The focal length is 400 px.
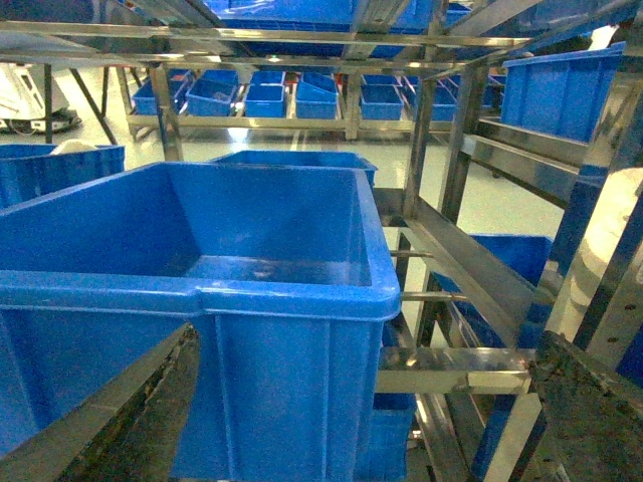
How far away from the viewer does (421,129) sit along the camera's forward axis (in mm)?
1011

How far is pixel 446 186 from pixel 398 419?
24.07 inches

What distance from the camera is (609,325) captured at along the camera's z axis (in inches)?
18.63

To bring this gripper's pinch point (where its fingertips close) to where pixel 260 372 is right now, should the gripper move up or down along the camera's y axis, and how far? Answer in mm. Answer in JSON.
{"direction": "down", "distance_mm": 54}

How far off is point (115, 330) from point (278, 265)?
45.3 centimetres

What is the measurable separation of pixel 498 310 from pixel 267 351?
45.8 centimetres

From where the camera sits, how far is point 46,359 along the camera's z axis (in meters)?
0.262

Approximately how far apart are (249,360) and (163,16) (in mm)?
431

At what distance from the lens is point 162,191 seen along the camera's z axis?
0.669 metres

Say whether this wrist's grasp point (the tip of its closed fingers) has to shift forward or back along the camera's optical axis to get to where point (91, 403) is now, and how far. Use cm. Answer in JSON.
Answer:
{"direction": "back", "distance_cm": 3.0}

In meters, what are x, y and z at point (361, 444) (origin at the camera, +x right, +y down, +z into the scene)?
(0.022, 0.143, 0.297)

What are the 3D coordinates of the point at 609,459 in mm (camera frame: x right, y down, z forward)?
(52, 39, 76)

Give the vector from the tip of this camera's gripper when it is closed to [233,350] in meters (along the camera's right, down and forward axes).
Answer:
(-0.069, 0.039, 0.148)

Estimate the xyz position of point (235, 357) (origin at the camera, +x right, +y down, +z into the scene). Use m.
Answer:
(-0.059, 0.067, 0.252)

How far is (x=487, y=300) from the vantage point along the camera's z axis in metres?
0.639

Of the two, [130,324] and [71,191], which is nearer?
[130,324]

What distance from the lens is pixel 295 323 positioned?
241 millimetres

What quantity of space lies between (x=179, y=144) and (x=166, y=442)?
1069 millimetres

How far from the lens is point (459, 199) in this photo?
42.32 inches

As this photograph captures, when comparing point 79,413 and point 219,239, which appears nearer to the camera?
point 79,413

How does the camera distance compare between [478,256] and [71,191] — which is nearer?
[71,191]

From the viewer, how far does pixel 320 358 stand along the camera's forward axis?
0.253m

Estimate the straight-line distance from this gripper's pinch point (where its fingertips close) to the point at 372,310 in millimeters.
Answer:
129

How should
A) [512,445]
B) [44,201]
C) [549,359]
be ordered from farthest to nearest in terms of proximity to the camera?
1. [512,445]
2. [44,201]
3. [549,359]

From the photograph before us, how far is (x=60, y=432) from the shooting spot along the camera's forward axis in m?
0.066

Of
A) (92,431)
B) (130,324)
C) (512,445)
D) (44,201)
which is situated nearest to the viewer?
(92,431)

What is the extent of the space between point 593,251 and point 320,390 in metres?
0.300
